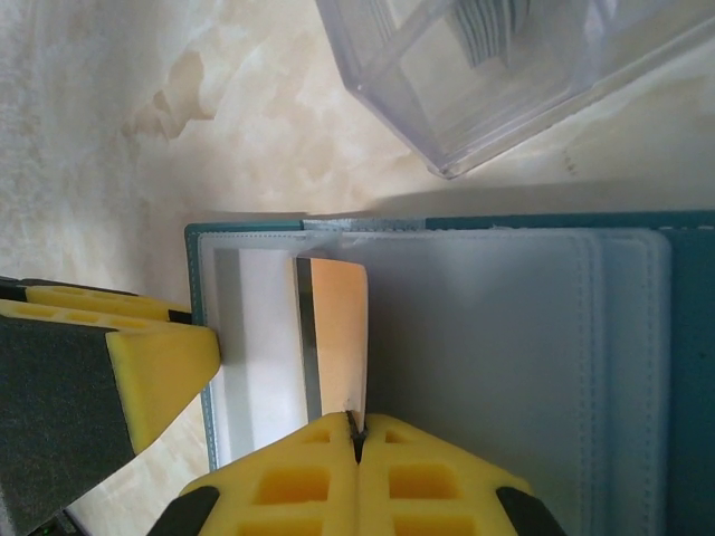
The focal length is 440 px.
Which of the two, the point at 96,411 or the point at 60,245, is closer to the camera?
the point at 96,411

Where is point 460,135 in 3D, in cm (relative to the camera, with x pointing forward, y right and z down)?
(9.2, 2.2, -2.9)

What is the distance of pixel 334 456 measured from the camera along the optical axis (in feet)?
0.237

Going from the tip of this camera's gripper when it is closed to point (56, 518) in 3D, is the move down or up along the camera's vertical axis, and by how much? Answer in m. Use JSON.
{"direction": "down", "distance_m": 0.178}

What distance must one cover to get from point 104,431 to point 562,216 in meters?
0.123

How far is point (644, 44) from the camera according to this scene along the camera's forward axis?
0.069 m

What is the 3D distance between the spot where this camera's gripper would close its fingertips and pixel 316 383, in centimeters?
3.1

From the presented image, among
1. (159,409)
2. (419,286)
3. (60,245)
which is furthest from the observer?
(60,245)

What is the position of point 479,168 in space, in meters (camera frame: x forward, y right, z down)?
(0.090, 0.025, -0.022)

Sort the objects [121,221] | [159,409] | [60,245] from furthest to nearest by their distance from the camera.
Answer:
1. [60,245]
2. [121,221]
3. [159,409]

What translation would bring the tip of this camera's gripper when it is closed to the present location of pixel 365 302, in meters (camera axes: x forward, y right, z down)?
(0.008, 0.001, -0.029)

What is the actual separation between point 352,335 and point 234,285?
0.181ft

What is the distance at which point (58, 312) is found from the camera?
0.125 m

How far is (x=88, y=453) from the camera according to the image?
0.115 m

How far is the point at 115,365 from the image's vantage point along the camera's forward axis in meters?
0.116

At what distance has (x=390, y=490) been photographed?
0.069 m

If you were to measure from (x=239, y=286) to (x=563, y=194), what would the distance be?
0.100m

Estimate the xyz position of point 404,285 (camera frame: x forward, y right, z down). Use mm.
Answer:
(101, 11, 3)

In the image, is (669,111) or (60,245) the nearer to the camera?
(669,111)

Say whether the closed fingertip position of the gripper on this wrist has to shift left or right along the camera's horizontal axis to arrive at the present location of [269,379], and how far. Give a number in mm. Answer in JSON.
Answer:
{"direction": "left", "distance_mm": 28}

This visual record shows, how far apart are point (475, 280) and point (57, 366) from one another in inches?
4.10

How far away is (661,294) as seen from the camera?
6.8 cm

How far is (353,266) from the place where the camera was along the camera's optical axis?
104 mm

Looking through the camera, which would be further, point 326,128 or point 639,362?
point 326,128

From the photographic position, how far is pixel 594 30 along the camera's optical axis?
7.3cm

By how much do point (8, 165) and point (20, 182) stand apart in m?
0.033
